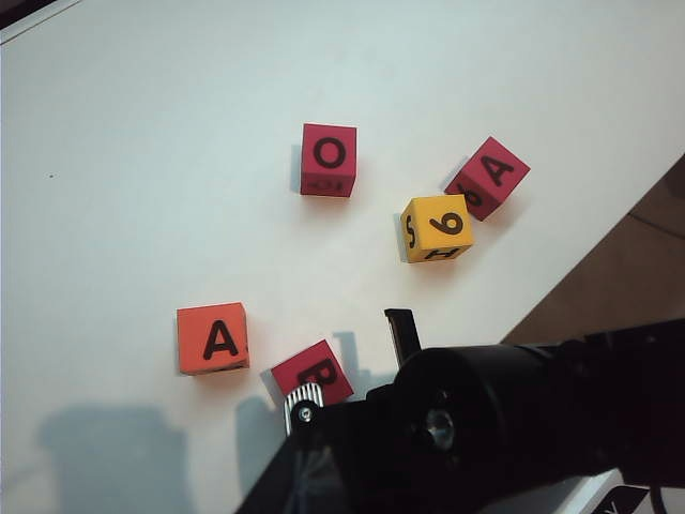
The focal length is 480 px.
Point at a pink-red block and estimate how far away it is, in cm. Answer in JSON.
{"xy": [329, 145], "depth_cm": 45.0}
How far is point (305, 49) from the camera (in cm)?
53.5
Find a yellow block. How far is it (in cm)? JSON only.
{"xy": [436, 222], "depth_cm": 44.4}
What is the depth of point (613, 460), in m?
0.20
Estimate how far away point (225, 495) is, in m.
0.41
